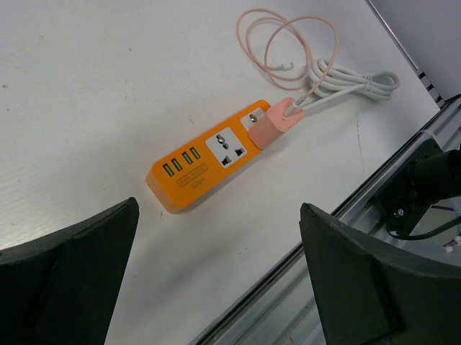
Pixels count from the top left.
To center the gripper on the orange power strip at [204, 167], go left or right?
Left.
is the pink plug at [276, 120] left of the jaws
No.
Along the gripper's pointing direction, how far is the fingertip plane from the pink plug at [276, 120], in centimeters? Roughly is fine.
Approximately 13 centimeters.
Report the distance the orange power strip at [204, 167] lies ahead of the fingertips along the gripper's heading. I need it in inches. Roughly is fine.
Approximately 4 inches.
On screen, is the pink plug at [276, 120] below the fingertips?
No.
